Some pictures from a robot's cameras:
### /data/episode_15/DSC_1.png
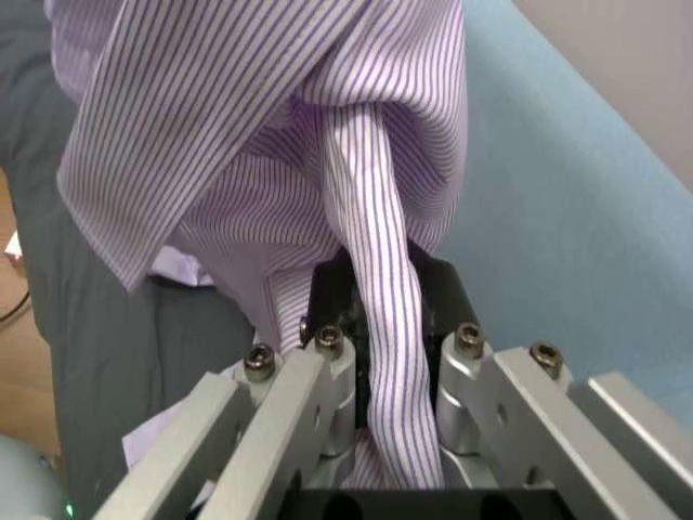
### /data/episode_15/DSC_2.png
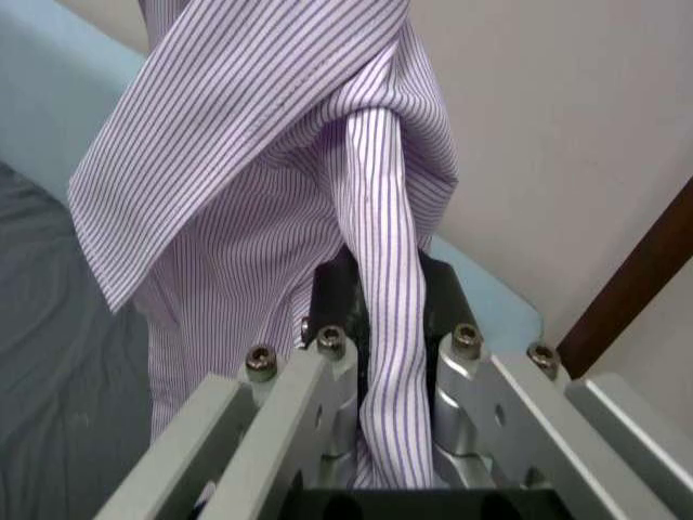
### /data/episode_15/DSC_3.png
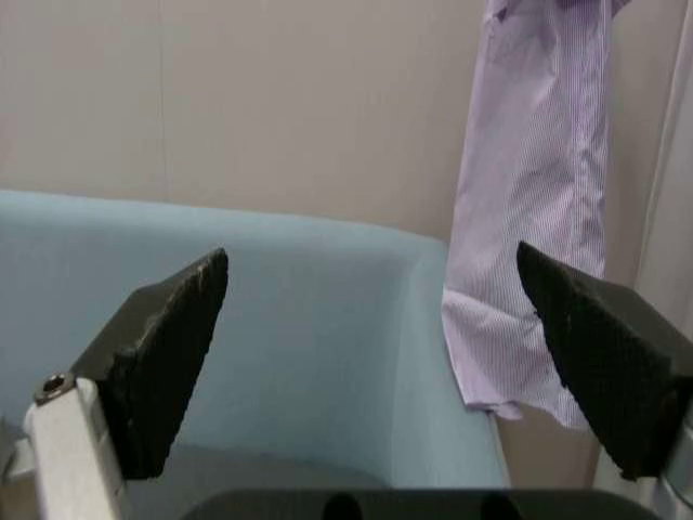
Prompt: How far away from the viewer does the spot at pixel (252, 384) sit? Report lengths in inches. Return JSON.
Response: {"estimate_in": 15.6}

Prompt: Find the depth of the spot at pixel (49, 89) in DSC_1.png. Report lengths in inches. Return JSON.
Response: {"estimate_in": 20.6}

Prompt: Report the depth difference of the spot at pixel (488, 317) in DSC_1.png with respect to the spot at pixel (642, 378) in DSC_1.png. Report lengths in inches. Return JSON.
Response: {"estimate_in": 7.2}

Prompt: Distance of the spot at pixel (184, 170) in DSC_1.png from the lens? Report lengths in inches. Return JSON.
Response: {"estimate_in": 4.6}

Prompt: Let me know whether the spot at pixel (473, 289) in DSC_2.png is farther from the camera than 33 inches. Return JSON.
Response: {"estimate": false}

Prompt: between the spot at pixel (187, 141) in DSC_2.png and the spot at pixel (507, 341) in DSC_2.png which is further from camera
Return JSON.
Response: {"estimate": "spot at pixel (507, 341) in DSC_2.png"}

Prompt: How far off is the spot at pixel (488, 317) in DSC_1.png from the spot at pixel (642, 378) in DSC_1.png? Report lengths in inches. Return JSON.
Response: {"estimate_in": 8.9}

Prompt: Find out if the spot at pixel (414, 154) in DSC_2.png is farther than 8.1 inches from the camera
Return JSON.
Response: {"estimate": false}

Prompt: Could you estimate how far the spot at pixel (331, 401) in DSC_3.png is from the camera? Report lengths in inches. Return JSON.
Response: {"estimate_in": 15.8}

